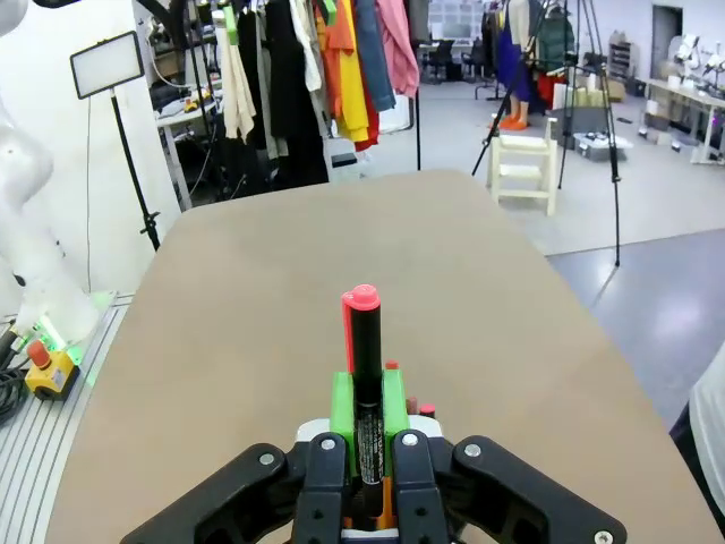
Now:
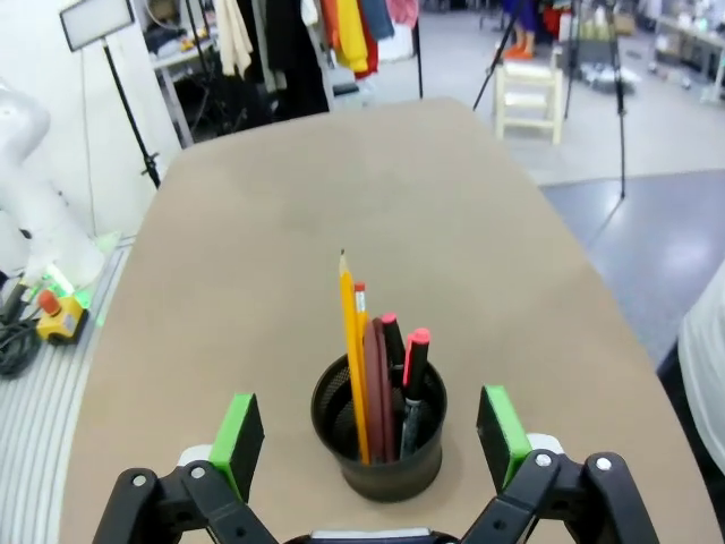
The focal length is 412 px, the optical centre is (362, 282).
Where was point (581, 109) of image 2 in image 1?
[575, 177]
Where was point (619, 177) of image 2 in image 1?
[613, 245]
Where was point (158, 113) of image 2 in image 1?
[159, 171]
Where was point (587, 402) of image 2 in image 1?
[605, 474]
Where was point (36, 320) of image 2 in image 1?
[24, 370]
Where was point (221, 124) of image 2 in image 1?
[221, 188]
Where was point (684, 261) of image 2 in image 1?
[681, 323]
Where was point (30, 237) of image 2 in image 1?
[23, 284]
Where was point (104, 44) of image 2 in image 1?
[112, 95]
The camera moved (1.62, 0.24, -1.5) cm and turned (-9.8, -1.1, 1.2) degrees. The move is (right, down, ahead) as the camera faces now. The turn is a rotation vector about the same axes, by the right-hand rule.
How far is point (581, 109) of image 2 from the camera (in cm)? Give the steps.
Same point in image 1: (575, 177)
Lens distortion: too large to triangulate
Depth by eye ≈ 270.5 cm
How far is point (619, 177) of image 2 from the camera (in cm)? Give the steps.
Same point in image 1: (613, 245)
Lens distortion: too large to triangulate
Depth by eye ≈ 204.7 cm
